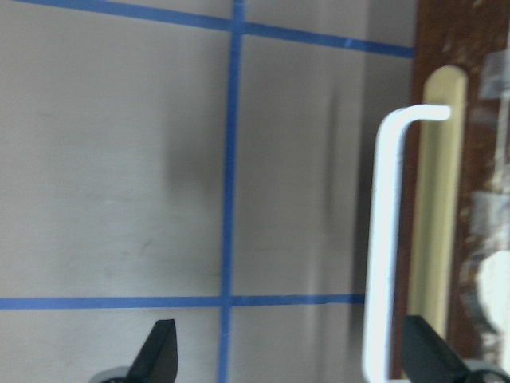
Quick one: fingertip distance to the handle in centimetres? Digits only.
10.6
